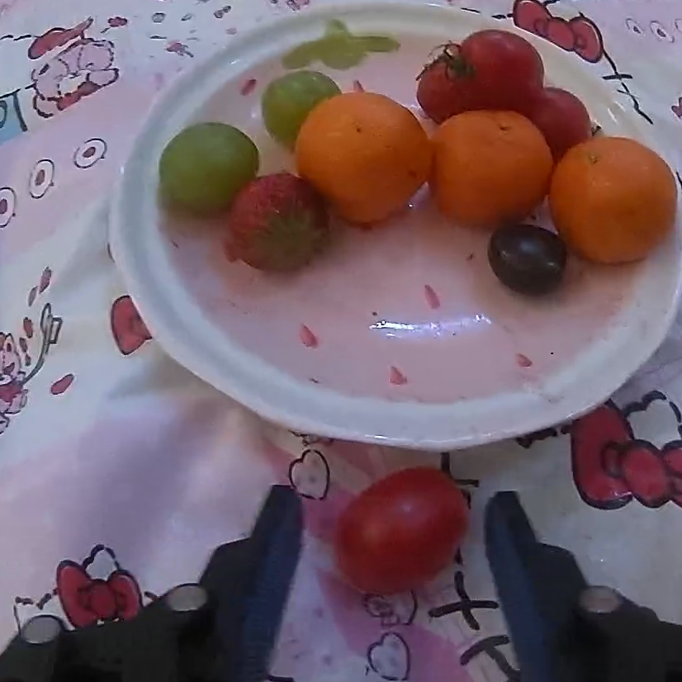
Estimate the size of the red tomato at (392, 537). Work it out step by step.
Real size ≈ 3.6 cm
Edge pixels: (344, 574), (458, 488)
Size in pixels = √((458 − 344)² + (574 − 488)²) = 143 px
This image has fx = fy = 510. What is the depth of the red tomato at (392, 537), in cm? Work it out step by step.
Depth = focal length × real size ÷ size in pixels = 510 × 3.6 ÷ 143 = 12.8 cm
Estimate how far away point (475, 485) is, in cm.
13.7
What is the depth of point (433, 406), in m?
0.131
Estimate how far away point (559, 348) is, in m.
0.148
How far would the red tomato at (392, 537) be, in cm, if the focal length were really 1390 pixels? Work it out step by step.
Depth = focal length × real size ÷ size in pixels = 1390 × 3.6 ÷ 143 = 35.0 cm
